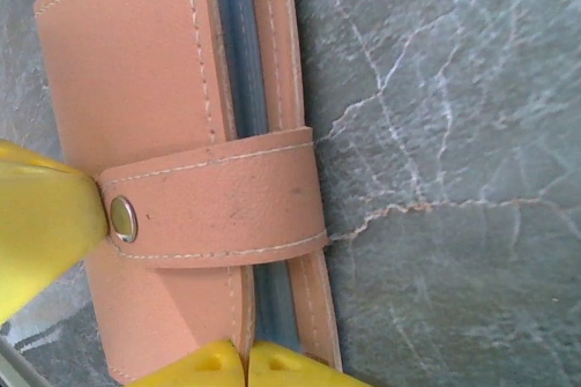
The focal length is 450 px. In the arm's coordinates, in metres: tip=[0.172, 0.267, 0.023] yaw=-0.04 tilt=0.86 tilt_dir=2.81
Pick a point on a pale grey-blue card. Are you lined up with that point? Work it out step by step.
Pale grey-blue card: pixel (237, 37)
Going straight down, the gripper lands at: (290, 344)
Offset right in the image ≈ -0.006 m
Offset up in the image ≈ 0.065 m
Image right, in the arm's axes = (cos(yaw), sin(yaw)) = (cos(-0.04), sin(-0.04)) = (0.999, -0.040)
Image up, in the arm's axes = (-sin(yaw), cos(yaw)) = (0.040, 0.999)
Move = offset right × image right + offset up × image up = -0.006 × (0.999, -0.040) + 0.065 × (0.040, 0.999) = (-0.003, 0.065) m
New position = tip + move = (0.172, 0.267) + (-0.003, 0.065) = (0.169, 0.332) m
Length of the move = √((-0.003)² + 0.065²) = 0.065 m
Lined up (within 0.02 m)? 0.065 ≥ 0.02, so no
